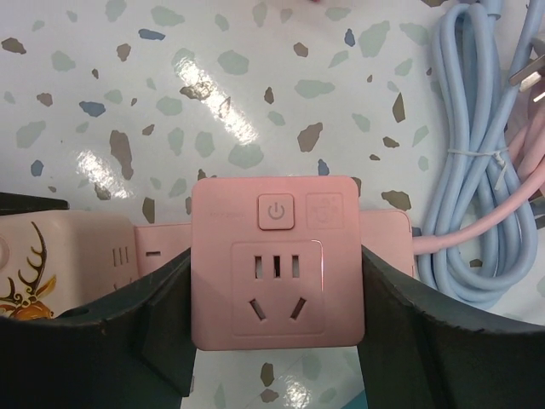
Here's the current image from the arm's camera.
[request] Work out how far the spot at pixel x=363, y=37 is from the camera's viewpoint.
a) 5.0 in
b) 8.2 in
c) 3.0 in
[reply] b
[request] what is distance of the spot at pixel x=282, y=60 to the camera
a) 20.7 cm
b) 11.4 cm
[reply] a
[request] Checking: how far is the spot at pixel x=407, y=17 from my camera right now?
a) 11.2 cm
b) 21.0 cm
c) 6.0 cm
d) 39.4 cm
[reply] b
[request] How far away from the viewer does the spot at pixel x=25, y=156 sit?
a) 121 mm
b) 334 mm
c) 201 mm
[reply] c
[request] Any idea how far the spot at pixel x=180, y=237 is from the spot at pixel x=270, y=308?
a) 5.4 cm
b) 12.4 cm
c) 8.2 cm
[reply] c
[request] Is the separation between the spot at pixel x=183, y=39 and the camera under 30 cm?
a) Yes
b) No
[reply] a
